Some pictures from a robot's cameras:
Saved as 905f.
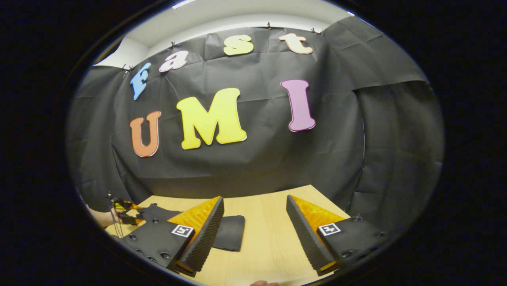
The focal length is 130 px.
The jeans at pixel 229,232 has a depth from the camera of 0.358 metres.
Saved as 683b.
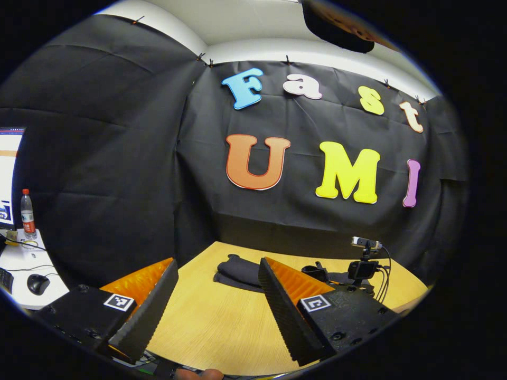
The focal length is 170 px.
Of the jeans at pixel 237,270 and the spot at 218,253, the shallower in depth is the jeans at pixel 237,270.
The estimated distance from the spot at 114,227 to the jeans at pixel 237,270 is 0.568 metres.
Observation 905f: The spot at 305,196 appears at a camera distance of 0.562 metres.
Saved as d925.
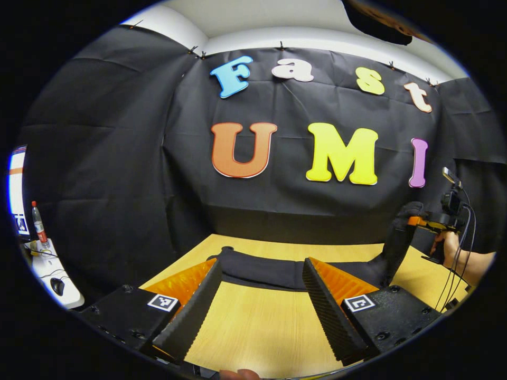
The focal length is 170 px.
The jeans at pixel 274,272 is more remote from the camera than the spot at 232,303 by 0.156 metres.
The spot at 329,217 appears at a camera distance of 0.686 metres.
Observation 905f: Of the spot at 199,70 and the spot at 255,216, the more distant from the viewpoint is the spot at 199,70.
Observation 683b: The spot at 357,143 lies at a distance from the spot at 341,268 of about 0.675 metres.
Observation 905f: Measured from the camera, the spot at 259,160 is 0.617 metres away.
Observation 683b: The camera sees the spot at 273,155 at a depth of 0.768 metres.
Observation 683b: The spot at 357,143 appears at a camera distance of 0.712 metres.
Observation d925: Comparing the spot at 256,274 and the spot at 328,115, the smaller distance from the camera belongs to the spot at 256,274.
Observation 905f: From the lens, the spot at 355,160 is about 0.616 metres away.
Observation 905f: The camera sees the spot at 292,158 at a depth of 0.645 metres.
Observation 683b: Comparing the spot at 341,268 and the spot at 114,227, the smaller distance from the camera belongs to the spot at 114,227.
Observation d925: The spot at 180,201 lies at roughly 0.815 metres from the camera.
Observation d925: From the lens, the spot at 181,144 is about 0.770 metres away.
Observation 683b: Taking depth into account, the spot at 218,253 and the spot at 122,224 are 0.459 metres apart.
